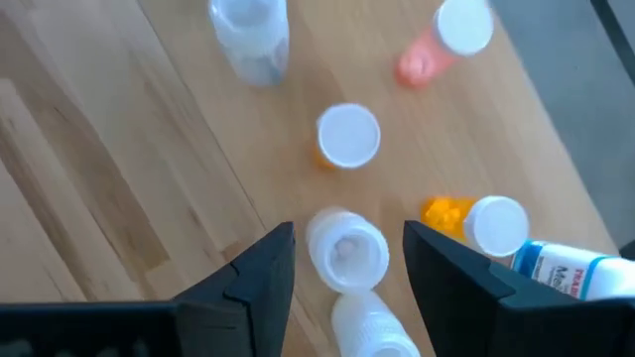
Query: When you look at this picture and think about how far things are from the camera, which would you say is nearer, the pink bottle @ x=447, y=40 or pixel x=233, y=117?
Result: the pink bottle @ x=447, y=40
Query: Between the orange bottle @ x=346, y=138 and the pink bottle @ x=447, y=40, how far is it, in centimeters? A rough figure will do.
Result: 7 centimeters
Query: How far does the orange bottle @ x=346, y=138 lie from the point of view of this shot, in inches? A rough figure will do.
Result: 5 inches
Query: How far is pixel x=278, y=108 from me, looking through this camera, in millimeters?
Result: 186 millimeters
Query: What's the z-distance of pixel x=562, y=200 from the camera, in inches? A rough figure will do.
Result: 8 inches
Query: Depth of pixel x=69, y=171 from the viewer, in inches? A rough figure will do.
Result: 12 inches
